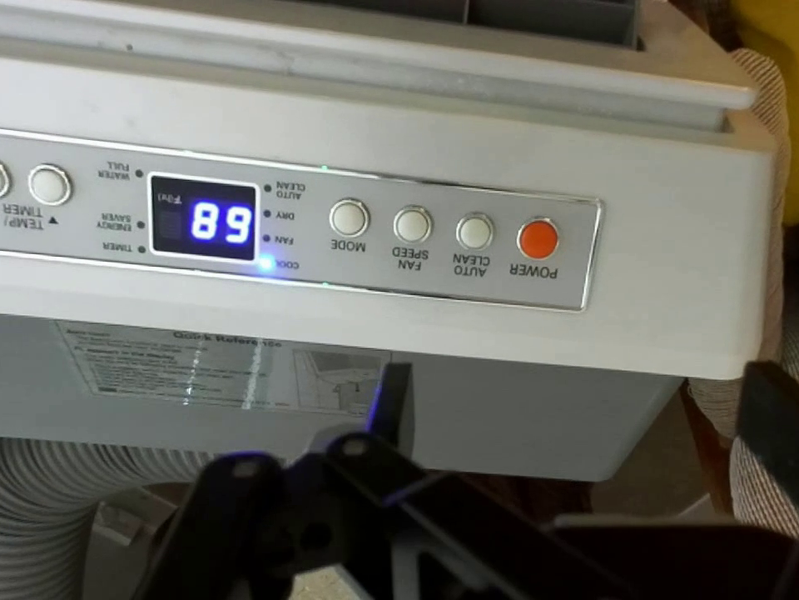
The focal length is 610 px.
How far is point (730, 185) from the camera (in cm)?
25.1
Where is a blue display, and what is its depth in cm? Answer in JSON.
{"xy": [205, 211], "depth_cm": 24.2}
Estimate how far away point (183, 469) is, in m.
0.553
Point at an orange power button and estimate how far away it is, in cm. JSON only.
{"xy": [538, 238], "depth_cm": 25.2}
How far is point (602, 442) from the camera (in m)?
0.340
